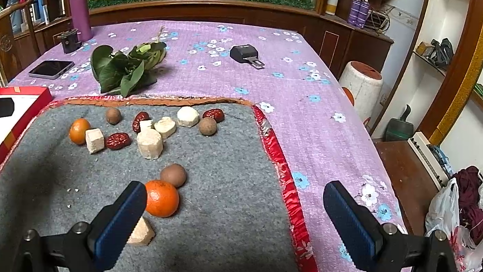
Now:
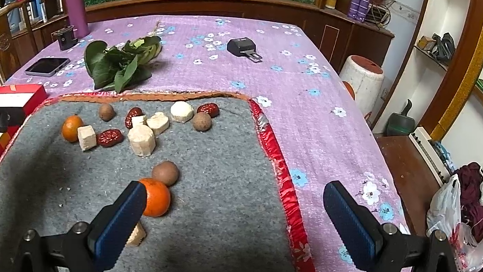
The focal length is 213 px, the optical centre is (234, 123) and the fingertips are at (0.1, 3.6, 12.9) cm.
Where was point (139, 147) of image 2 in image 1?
[147, 150]
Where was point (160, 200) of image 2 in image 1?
[169, 201]
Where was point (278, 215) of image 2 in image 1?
[281, 215]
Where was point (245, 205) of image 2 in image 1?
[250, 206]
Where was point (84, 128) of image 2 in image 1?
[92, 131]
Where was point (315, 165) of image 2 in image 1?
[316, 168]
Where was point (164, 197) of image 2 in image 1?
[173, 198]
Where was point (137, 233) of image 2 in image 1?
[147, 232]
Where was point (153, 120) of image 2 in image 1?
[160, 125]
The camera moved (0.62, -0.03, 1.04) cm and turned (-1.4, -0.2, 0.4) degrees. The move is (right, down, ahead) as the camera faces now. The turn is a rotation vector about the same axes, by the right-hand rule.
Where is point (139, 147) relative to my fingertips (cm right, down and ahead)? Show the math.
Match in image 1: (147, 150)
Lens distortion: small
Corrected for the turn = (147, 150) rotated by (1.4, 0.2, -0.4) degrees = (148, 145)
Shift in x = 148 - 139 = 9 px, too small to triangulate
Estimated depth ≈ 20.0 cm
Right of the camera ≈ -9.6 cm
Down from the camera ≈ 2.4 cm
Offset = (right, down, depth) - fingertips = (-9.6, 2.4, 20.0) - (0.1, 3.6, 12.9) = (-9.7, -1.2, 7.1) cm
Would closing now pinch that exact spot? no
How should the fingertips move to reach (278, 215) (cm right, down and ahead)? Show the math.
Match in image 1: (281, 215)
Lens distortion: small
Corrected for the turn = (281, 215) rotated by (1.4, 0.2, -0.4) degrees = (282, 209)
Shift in y = 209 - 215 = -6 px, too small to triangulate
Estimated depth ≈ 17.3 cm
Right of the camera ≈ 3.9 cm
Down from the camera ≈ 8.1 cm
Offset = (right, down, depth) - fingertips = (3.9, 8.1, 17.3) - (0.1, 3.6, 12.9) = (3.8, 4.5, 4.4) cm
Would closing now pinch that exact spot? no
